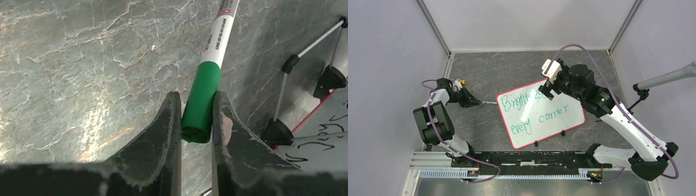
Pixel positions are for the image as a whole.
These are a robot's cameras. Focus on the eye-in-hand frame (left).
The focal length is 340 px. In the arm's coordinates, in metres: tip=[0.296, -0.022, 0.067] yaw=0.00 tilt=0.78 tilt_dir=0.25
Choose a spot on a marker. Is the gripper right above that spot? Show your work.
Marker: at (213, 51)
Spot straight below the gripper: (115, 35)
Gap right in the picture ≈ 0.019 m
Gap up in the picture ≈ 0.010 m, after correcting for the viewing angle (in raw pixels, the point is below the landing spot)
Picture right, in the arm's axes = (cos(yaw), sin(yaw)) = (cos(0.00), sin(0.00)) = (1.000, 0.000)
Picture up, in the arm's axes = (-sin(yaw), cos(yaw)) = (0.000, 1.000)
Move = gap right * picture right + gap up * picture up = 0.019 * (1.000, 0.000) + 0.010 * (0.000, 1.000) = (0.019, 0.010) m
Goal = tip + move = (0.296, -0.022) + (0.019, 0.010) = (0.315, -0.012) m
Length of the move = sqrt(0.019^2 + 0.010^2) = 0.021 m
Lined up (within 0.02 m)? 0.021 >= 0.02, so no
